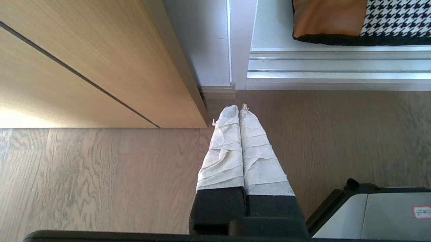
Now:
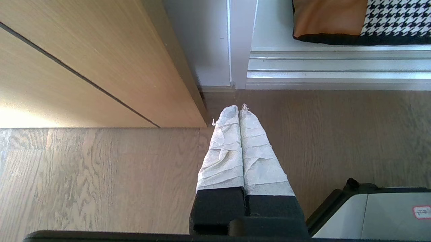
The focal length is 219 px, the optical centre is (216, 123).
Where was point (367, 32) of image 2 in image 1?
[366, 32]
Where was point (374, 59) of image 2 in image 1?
[374, 59]
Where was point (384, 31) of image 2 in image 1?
[383, 32]
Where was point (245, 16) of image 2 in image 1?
[245, 17]
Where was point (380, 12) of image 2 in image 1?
[380, 13]
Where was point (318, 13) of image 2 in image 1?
[318, 14]
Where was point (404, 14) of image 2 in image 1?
[404, 14]
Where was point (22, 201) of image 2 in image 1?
[22, 201]
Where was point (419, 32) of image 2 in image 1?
[418, 32]
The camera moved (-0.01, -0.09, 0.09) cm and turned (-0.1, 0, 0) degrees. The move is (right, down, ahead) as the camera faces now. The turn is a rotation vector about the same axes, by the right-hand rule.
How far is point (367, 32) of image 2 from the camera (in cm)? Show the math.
Match in image 1: (366, 32)
Lens distortion: small
With the camera's turn undone = (366, 32) rotated by (0.1, 0, 0) degrees = (366, 32)
Disparity in x = 366 - 367 = -1 px, too small to triangulate
Depth ≈ 58.7 cm
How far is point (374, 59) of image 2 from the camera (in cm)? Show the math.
Match in image 1: (374, 59)
Lens distortion: small
With the camera's turn undone = (374, 59) rotated by (0.1, 0, 0) degrees = (374, 59)
Disparity in x = 374 - 374 = 0 px, too small to triangulate
Depth ≈ 66.6 cm
